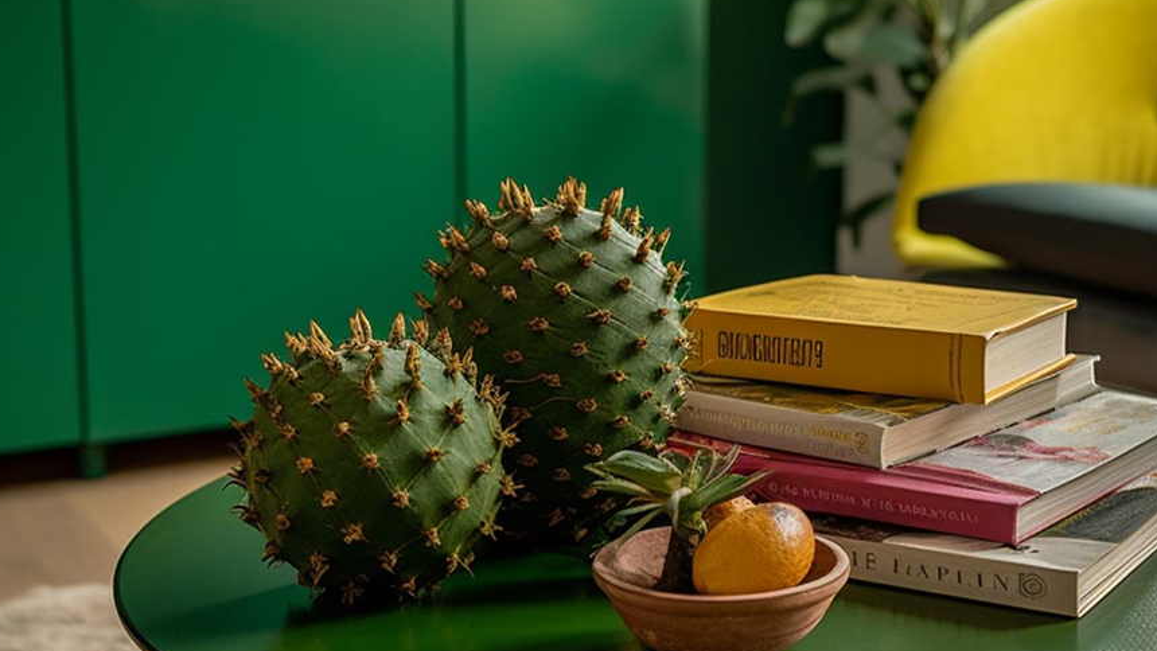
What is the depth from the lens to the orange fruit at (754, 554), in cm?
74.7
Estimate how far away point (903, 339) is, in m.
1.01
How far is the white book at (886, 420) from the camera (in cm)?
96.6
